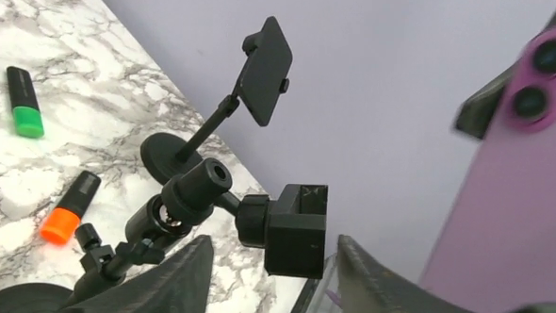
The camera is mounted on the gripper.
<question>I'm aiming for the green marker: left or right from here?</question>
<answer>Left.</answer>
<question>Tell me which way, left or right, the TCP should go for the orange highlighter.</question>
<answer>Left.</answer>
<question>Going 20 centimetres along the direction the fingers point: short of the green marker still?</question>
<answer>Yes.</answer>
